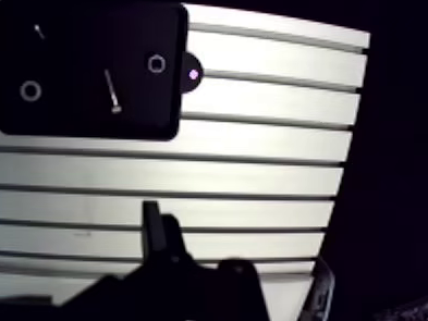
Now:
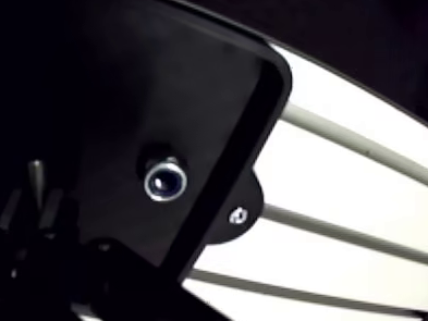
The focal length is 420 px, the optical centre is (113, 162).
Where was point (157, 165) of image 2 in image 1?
[151, 58]
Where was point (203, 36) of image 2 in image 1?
[152, 8]
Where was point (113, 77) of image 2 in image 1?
[126, 31]
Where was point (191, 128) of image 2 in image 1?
[160, 42]
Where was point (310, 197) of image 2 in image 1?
[226, 61]
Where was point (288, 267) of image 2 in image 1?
[234, 101]
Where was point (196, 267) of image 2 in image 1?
[184, 109]
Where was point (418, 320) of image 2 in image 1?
[349, 132]
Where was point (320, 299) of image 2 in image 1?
[266, 122]
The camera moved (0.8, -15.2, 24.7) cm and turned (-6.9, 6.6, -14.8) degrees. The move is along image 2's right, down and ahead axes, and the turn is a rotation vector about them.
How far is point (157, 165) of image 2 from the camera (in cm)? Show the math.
Match in image 1: (151, 58)
Lens distortion: small
Corrected for the turn = (151, 58) rotated by (6.9, -6.6, 14.8) degrees = (136, 11)
Shift in y = 11 - 165 = -154 px
Pixels from centre = 11 - 162 = -151 px
Depth = (focal length * move down - pixels from centre * move ahead) / shift = (420 * (-15.2) - (-151) * 24.7) / (-154) = (-6384 - (-3729.7)) / (-154) = -2654.3 / (-154) = 17.2 cm
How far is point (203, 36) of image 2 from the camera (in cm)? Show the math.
Match in image 1: (152, 8)
Lens distortion: too large to triangulate
Depth by eye ~ 14.7 cm
